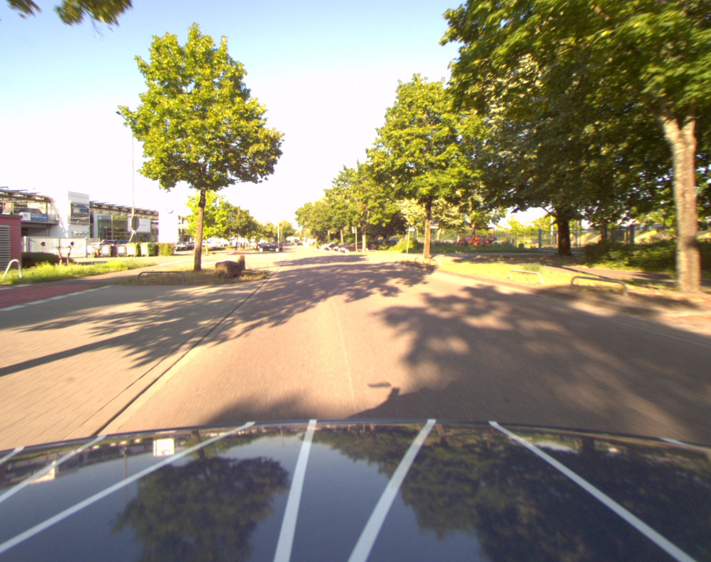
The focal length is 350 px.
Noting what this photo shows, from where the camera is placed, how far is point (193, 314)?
7741 millimetres

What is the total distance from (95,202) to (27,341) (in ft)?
208

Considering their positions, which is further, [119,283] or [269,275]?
[269,275]

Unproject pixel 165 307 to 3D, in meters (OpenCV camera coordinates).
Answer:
(-4.80, 0.66, 8.38)

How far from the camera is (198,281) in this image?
13.0 meters

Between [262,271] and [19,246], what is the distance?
12951 millimetres

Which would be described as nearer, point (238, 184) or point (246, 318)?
point (246, 318)

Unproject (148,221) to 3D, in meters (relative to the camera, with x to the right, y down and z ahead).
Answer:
(-39.40, -11.20, 61.17)

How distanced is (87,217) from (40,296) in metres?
53.3

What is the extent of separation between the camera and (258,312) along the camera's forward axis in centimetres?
827

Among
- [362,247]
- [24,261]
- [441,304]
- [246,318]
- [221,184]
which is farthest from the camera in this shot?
[362,247]

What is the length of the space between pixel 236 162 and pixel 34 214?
157 feet

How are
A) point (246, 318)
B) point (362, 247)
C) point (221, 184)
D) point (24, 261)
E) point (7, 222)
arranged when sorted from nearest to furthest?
point (246, 318) < point (221, 184) < point (7, 222) < point (24, 261) < point (362, 247)

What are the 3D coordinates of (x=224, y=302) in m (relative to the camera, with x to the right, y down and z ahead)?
(-3.67, 0.58, 9.43)

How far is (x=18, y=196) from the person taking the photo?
134 feet

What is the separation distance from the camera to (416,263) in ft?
74.7

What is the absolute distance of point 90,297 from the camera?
9.13 meters

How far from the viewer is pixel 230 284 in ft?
41.6

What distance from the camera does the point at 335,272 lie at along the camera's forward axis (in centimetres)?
1813

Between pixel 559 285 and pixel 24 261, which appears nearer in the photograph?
pixel 559 285

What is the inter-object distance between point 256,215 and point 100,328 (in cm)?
7184

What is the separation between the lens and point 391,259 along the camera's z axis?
2919cm

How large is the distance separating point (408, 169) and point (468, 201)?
6.69 meters
